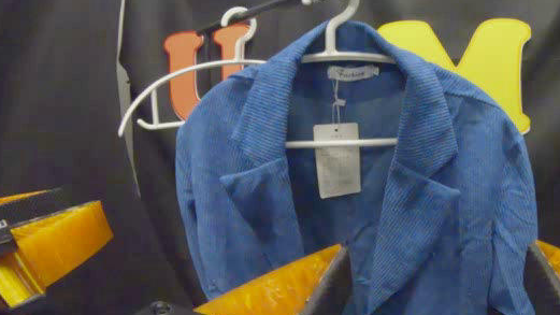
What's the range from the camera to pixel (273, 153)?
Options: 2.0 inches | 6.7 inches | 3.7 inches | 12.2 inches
12.2 inches

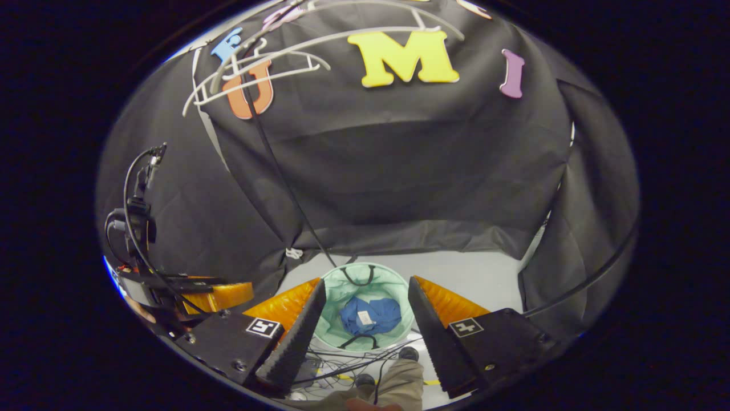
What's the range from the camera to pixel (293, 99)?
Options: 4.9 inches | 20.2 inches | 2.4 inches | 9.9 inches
20.2 inches

